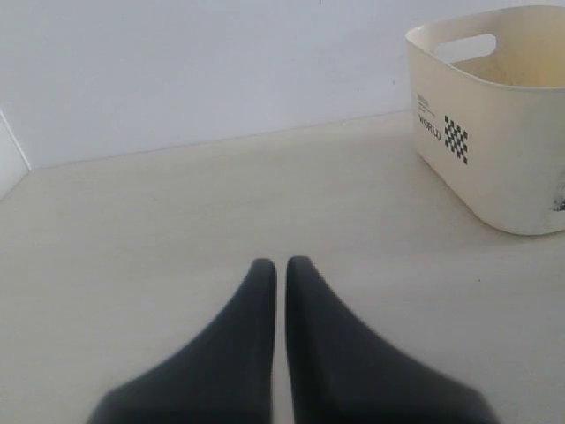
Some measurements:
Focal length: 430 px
### How far back from the lens is the point at (x=86, y=82)?
65.8 cm

### What's the camera depth reading for the plain bluish-white wall @ (x=194, y=71)?
64.8 cm

### For this image, is the point at (x=271, y=189) less than 120 cm away from the camera? Yes or no?
Yes

### For this image, is the point at (x=60, y=213) less than 100 cm away from the camera? Yes or no?
Yes

### Which one is closer to the lens, the point at (x=51, y=350) or the point at (x=18, y=67), in this image?
The point at (x=51, y=350)

